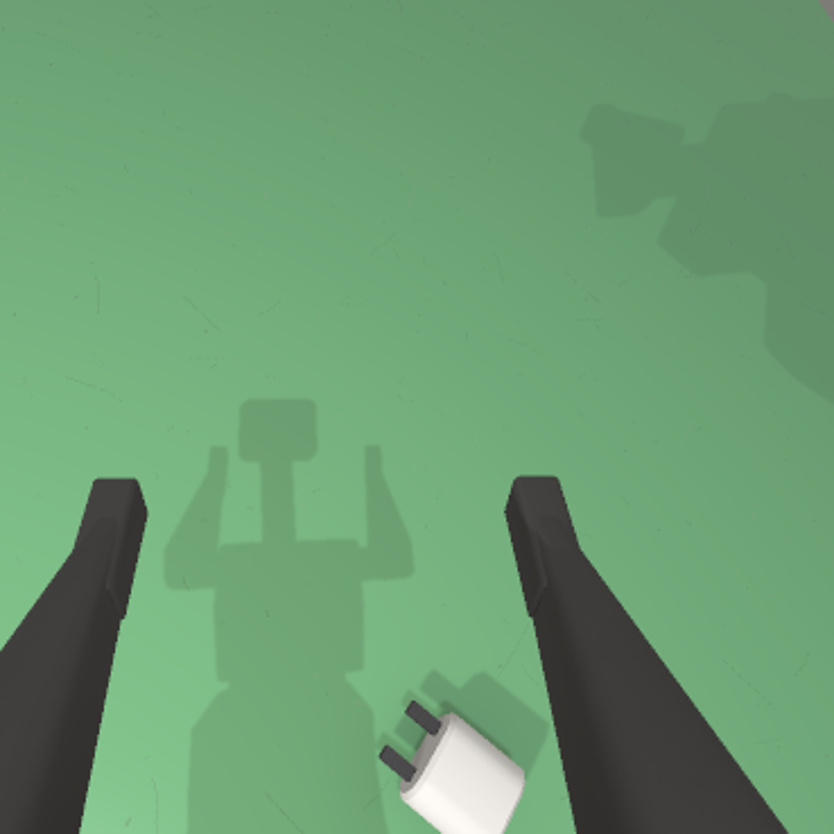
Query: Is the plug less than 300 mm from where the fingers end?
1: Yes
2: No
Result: 1: Yes
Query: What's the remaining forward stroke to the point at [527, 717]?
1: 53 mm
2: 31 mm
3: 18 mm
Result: 1: 53 mm
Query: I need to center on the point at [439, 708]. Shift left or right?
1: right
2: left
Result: 1: right
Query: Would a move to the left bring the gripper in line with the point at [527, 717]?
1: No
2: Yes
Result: 1: No
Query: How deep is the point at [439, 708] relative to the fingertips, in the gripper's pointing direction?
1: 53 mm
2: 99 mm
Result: 1: 53 mm
